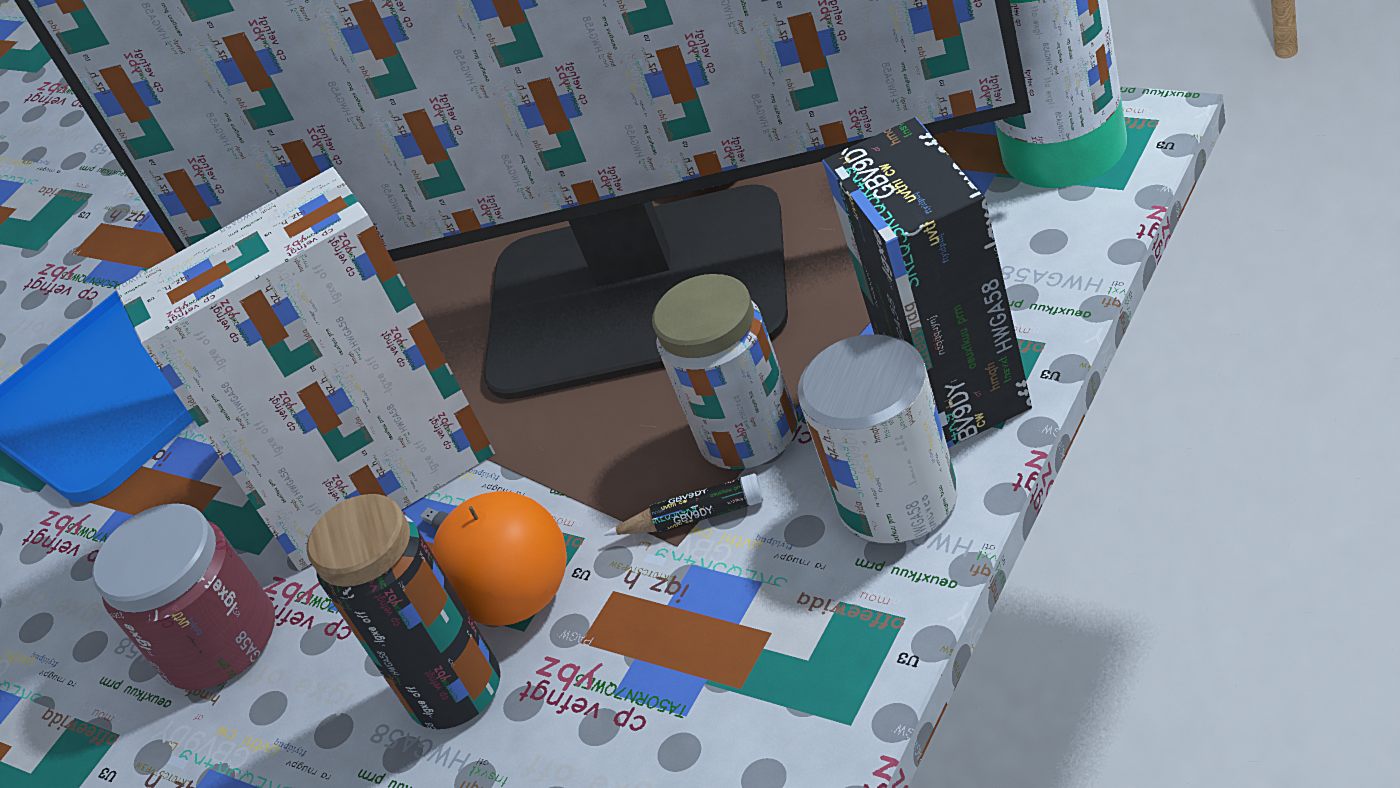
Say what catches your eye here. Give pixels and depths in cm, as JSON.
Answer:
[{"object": "box", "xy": [306, 361], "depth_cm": 111.1}, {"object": "marker", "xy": [694, 507], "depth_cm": 111.5}]

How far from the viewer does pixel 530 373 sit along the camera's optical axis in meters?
1.255

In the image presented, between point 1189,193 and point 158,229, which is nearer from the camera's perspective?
point 1189,193

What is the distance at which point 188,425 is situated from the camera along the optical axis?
4.400 ft

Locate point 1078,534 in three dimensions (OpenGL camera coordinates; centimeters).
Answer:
(38.7, -14.4, -184.3)

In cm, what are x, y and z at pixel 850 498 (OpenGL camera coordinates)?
(8.8, -6.1, -104.9)

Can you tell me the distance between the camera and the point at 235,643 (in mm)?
1129

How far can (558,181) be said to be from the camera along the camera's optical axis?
122.2 centimetres

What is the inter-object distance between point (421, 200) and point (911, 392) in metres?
0.407

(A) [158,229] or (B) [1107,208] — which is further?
(A) [158,229]

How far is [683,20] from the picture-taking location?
1133 millimetres

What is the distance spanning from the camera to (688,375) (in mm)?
1086

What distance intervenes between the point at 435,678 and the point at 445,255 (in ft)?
1.501

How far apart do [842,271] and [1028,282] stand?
0.133 meters

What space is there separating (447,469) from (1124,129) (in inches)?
20.59

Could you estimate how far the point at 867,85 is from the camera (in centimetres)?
116.9

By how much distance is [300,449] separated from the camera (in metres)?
1.144

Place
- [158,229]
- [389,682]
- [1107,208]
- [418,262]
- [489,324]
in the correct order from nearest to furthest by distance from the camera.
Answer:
[389,682]
[1107,208]
[489,324]
[418,262]
[158,229]
